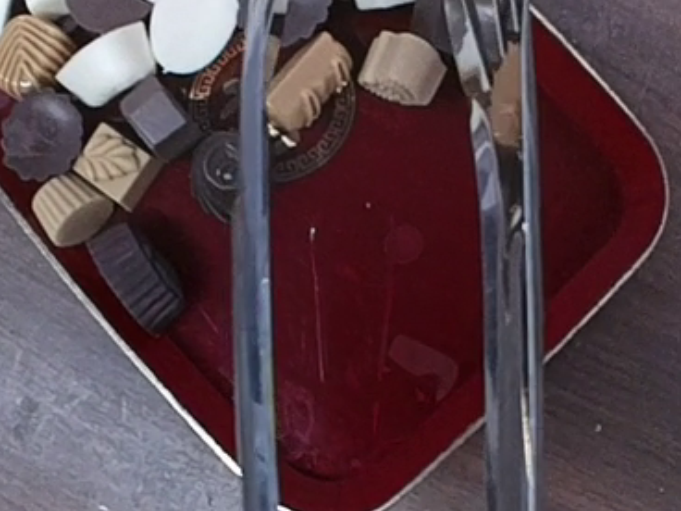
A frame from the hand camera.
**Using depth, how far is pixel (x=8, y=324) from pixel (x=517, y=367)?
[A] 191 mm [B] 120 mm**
A

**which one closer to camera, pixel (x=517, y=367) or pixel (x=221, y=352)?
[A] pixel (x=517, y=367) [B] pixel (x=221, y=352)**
A

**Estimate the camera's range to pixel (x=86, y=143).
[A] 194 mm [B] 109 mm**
A

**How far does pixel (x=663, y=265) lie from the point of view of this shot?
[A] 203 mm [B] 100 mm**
A

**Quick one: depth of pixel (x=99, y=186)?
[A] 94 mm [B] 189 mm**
B

